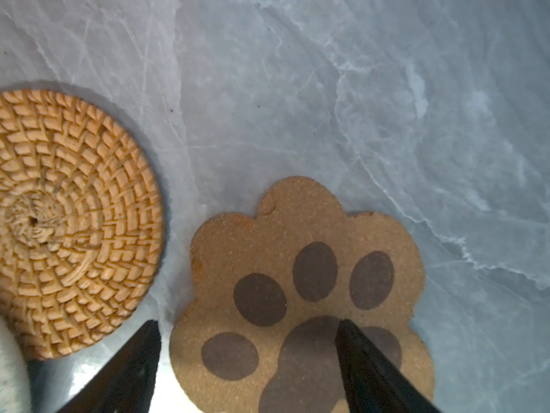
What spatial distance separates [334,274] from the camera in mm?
106

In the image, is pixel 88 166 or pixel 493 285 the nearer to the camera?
pixel 88 166

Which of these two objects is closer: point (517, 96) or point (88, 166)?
point (88, 166)

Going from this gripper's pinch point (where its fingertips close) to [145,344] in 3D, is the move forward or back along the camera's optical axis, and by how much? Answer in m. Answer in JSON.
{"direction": "back", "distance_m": 0.018}

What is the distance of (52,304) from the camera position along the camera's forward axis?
9.1 centimetres

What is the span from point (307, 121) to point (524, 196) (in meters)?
0.111

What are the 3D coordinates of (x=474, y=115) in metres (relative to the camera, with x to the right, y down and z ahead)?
(0.095, -0.041, 0.120)

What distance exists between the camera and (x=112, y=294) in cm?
9.4

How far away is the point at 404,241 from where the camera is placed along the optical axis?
0.363 ft

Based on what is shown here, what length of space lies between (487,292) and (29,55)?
0.235 metres

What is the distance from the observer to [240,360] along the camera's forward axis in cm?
10.2

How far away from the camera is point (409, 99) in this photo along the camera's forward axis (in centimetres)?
11.5

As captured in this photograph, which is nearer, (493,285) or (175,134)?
(175,134)

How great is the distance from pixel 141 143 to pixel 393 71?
121 millimetres

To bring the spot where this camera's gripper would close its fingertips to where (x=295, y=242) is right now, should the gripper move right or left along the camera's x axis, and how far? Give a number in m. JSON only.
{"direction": "right", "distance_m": 0.019}

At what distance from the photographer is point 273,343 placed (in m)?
0.104

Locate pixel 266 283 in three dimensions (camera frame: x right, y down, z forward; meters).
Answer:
(-0.004, 0.031, 0.102)

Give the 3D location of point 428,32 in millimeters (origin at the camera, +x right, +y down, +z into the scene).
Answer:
(72, -78, 116)

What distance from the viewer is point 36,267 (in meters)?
0.088

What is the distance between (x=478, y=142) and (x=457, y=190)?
2.4 centimetres

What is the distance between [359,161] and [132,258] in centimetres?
11.0

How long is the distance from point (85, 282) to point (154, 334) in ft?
0.127

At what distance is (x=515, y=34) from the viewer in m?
0.122

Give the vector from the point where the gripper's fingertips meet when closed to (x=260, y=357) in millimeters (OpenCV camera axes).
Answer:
(4, 14, 8)

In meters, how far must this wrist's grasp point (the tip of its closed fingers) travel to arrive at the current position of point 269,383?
0.028
